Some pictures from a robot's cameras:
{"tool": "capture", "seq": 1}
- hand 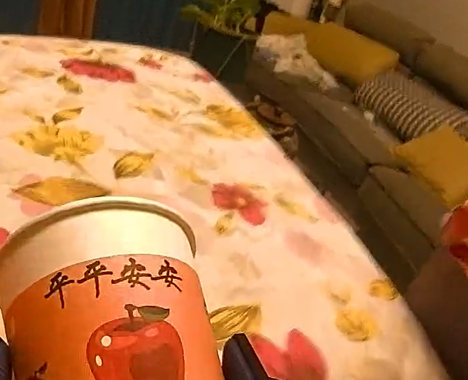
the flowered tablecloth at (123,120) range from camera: 0.3m.
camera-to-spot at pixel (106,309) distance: 0.1m.
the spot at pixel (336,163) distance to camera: 1.7m.
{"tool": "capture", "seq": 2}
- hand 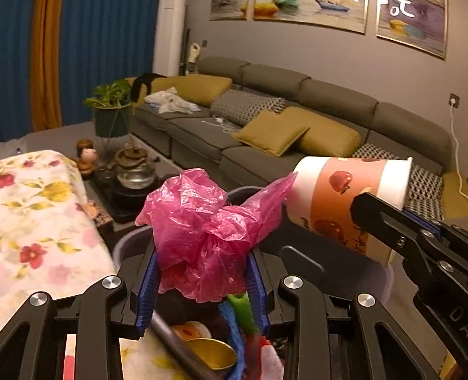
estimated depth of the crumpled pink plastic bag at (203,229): 0.1m.
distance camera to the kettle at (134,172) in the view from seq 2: 0.8m.
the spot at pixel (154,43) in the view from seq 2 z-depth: 2.7m.
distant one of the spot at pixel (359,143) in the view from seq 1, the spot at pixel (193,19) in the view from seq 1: The spot at pixel (359,143) in the view from seq 1.
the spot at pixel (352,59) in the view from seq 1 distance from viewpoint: 2.4m.
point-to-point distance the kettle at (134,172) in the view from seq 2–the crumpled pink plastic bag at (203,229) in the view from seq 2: 0.8m.
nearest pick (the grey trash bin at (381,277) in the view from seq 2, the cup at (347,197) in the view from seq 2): The cup.
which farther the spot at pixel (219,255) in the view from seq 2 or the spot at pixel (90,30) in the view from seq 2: The spot at pixel (90,30) in the view from seq 2.
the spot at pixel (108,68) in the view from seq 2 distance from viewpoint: 2.5m.
